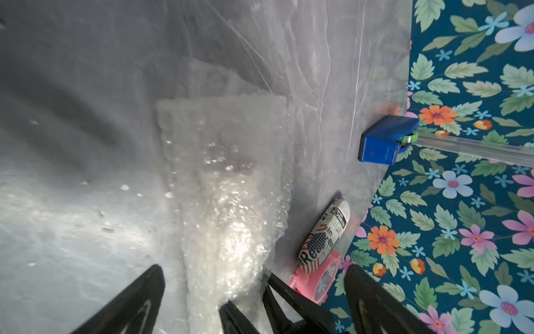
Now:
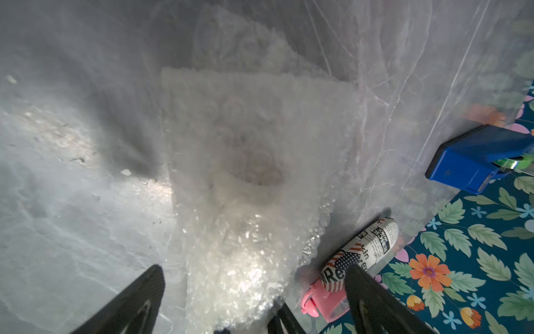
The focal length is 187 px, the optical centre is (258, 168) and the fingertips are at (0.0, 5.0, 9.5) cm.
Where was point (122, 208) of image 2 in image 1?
[122, 221]
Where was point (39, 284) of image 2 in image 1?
[43, 314]
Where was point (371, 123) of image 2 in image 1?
[308, 124]
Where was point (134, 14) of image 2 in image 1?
[129, 66]
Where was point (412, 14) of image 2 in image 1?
[316, 47]
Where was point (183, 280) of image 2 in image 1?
[180, 286]
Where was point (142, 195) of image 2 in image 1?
[139, 207]
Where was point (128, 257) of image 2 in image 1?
[128, 269]
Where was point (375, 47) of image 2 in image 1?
[298, 70]
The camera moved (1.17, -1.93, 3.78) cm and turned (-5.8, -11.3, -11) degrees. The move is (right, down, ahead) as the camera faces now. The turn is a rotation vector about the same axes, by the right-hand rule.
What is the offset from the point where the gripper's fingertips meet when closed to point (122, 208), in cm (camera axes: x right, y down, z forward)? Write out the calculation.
Same point in image 1: (122, 221)
Lens distortion: small
Corrected for the turn = (122, 221) rotated by (5.8, 11.3, 11) degrees = (169, 176)
Disparity in x = 169 - 122 = 47 px
Pixels from centre = 169 - 258 = -89 px
Depth = (focal length × move right - pixels from centre × move ahead) / disparity = (187 × 1.17 - (-89) × 3.78) / 47 = (218.79 - (-336.42)) / 47 = 555.21 / 47 = 11.8 cm
Right of the camera = (x - centre x) × depth / focal length = (122 - 258) × 11.8 / 187 = -8.6 cm
Down from the camera = (y - centre y) × depth / focal length = (208 - 168) × 11.8 / 187 = 2.5 cm
Offset = (right, down, depth) - fingertips = (-8.6, 2.5, 11.8) - (0.0, 5.0, 9.5) = (-8.6, -2.5, 2.3) cm
Between the fingers? no
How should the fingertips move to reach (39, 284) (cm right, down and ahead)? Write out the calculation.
Same point in image 1: (43, 314)
Lens distortion: small
Corrected for the turn = (43, 314) rotated by (5.8, 11.3, 11) degrees = (106, 234)
Disparity in x = 106 - 39 = 67 px
Pixels from centre = 106 - 258 = -152 px
Depth = (focal length × move right - pixels from centre × move ahead) / disparity = (187 × 1.17 - (-152) × 3.78) / 67 = (218.79 - (-574.56)) / 67 = 793.35 / 67 = 11.8 cm
Right of the camera ≈ -14.0 cm
Down from the camera ≈ 6.9 cm
Offset = (right, down, depth) - fingertips = (-14.0, 6.9, 11.8) - (0.0, 5.0, 9.5) = (-14.0, 1.9, 2.3) cm
Between the fingers? no
